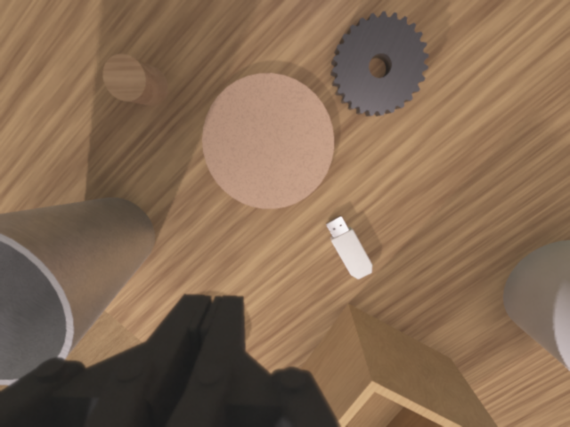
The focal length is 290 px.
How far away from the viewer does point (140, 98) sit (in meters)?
0.17

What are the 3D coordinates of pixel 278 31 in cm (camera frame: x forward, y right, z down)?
(17.7, -0.4, -11.2)

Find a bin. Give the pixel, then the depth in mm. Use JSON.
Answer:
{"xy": [392, 373], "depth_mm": 173}

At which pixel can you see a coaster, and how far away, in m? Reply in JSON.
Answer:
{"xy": [268, 140], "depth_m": 0.192}

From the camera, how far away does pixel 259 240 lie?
0.707 feet

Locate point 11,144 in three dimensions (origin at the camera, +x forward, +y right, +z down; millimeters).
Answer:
(203, -193, -49)

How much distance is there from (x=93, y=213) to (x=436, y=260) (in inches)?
9.10

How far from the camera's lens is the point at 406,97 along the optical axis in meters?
0.17

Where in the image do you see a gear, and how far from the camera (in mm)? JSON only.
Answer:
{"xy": [396, 60], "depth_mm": 169}

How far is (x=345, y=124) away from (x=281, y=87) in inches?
1.87

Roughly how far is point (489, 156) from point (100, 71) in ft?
0.86

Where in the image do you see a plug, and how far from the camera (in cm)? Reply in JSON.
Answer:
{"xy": [349, 248], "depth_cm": 20.7}

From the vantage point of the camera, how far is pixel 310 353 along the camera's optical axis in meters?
0.24

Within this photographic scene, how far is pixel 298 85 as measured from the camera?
182 mm

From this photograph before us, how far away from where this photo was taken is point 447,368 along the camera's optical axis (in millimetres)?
217

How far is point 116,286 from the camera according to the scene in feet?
0.53

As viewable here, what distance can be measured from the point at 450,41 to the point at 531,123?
0.08 meters

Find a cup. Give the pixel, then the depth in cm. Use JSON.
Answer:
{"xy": [76, 267], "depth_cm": 12.9}

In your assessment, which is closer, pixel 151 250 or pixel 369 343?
pixel 369 343

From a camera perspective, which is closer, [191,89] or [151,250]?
[191,89]

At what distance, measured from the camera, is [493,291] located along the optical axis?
0.721 ft

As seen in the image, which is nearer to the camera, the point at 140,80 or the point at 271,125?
the point at 140,80
